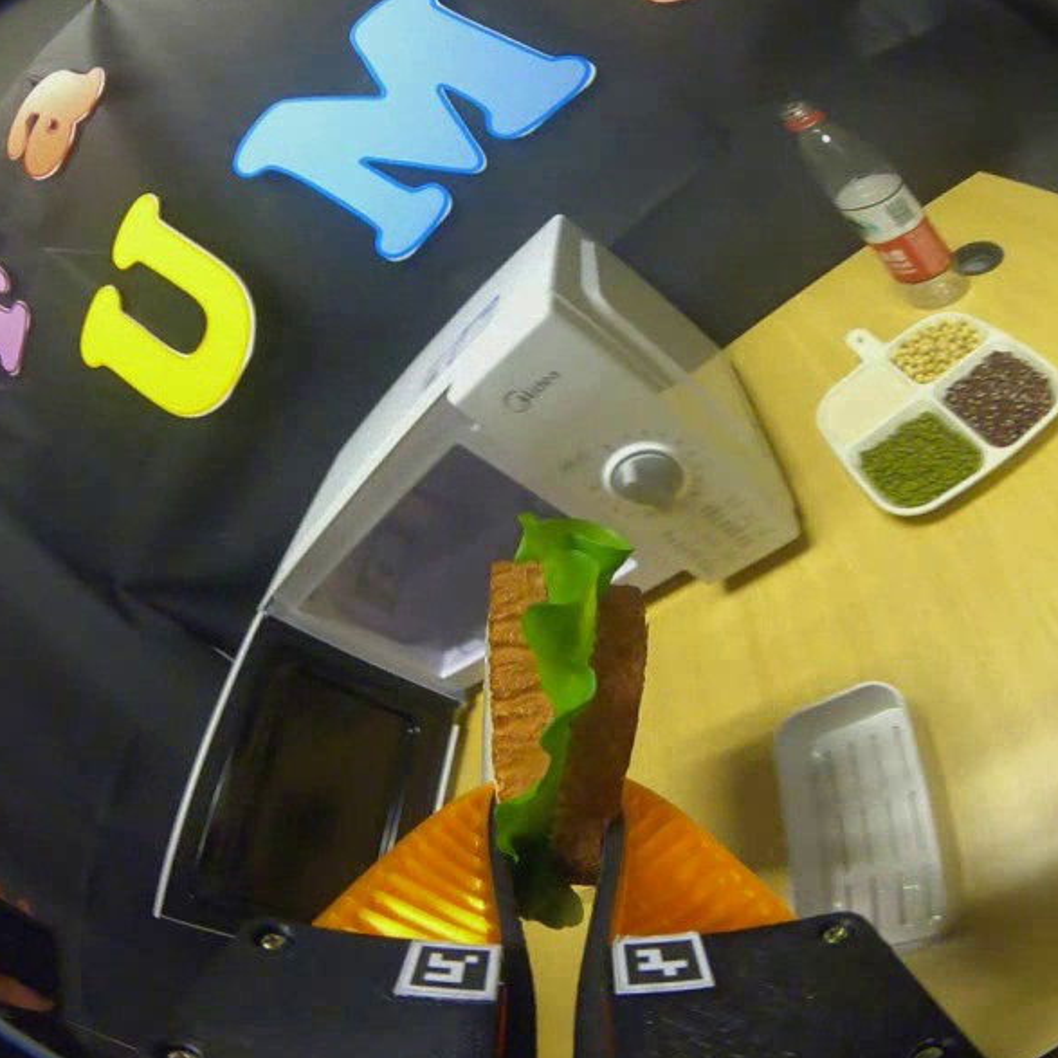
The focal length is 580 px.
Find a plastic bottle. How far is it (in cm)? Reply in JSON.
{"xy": [858, 181], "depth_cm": 29.1}
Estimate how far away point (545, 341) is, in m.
0.269
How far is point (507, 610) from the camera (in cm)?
13.1
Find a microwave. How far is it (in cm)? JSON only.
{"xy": [563, 410], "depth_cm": 29.9}
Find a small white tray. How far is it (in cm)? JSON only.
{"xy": [867, 833], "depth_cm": 22.6}
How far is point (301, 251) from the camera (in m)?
0.551
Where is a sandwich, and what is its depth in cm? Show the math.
Location: (563, 613)
Opposite edges: (489, 720), (637, 720)
Apparent span = 637 - 489 = 148 px
Actual span ≈ 3.1 cm
Distance from the camera = focal length × actual span / apparent span = 580 × 3.1 / 148 = 12.1 cm
